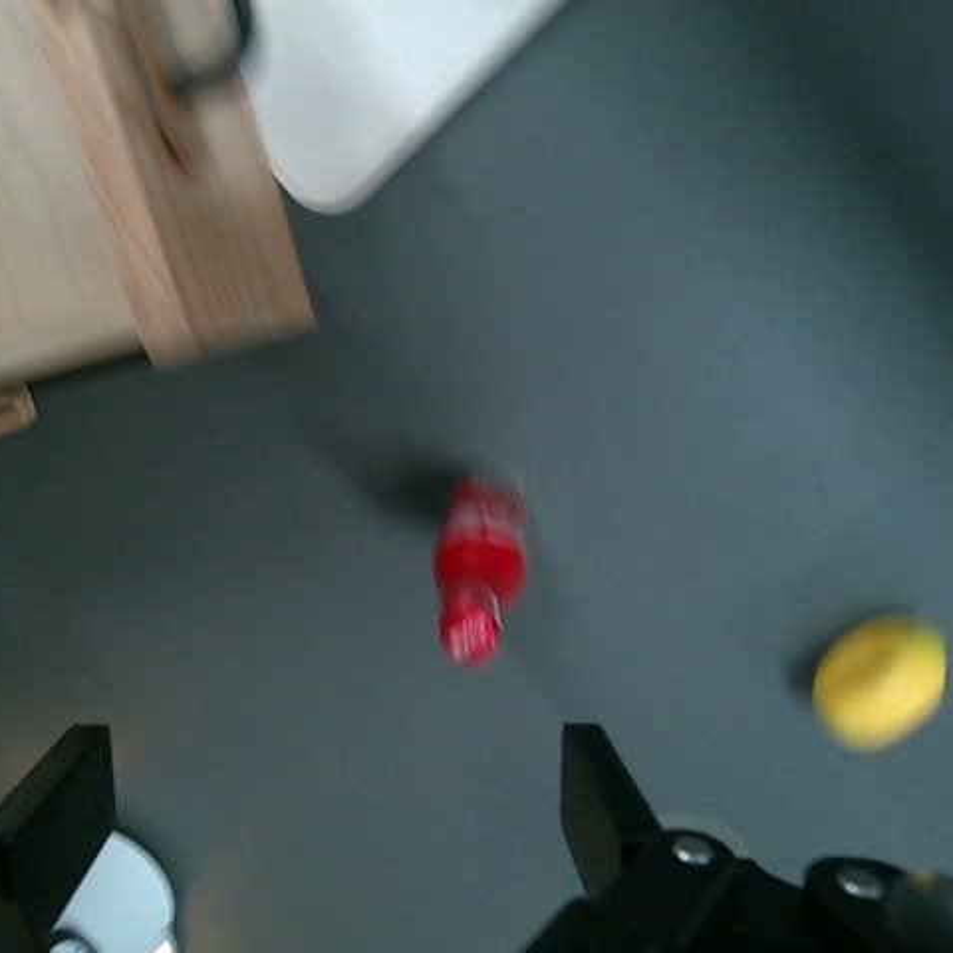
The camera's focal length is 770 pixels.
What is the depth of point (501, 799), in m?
0.61
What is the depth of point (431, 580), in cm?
56.3
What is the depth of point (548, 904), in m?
0.63
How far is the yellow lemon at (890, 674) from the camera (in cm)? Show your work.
Physical size ≈ 9.2 cm
Endpoints: (820, 721), (944, 639)
Size in the image = sqrt((944 - 820)^2 + (721 - 639)^2) = 149 px
Distance from the camera = focal length * physical size / size in the image = 770 * 9.2 / 149 = 47.5 cm
